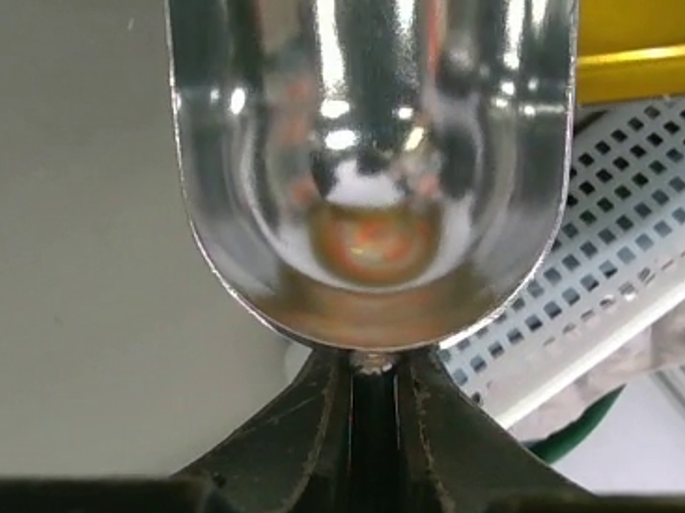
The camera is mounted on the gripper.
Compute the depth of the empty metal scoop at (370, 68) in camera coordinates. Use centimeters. 12.0 cm
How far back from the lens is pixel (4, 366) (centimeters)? 26.3 cm
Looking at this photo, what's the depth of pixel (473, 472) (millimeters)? 77 mm
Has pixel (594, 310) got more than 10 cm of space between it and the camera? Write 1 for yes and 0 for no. 1
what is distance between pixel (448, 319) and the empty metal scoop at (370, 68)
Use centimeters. 4.5 cm
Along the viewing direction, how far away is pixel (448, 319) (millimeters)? 126 mm
